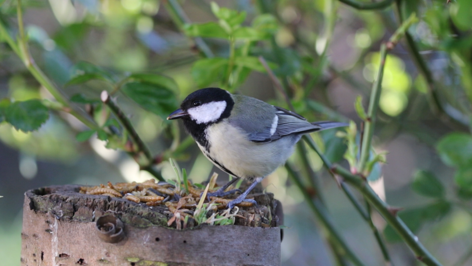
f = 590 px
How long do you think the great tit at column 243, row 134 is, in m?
roughly 0.146 m
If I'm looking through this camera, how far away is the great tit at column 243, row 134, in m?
roughly 0.469 m
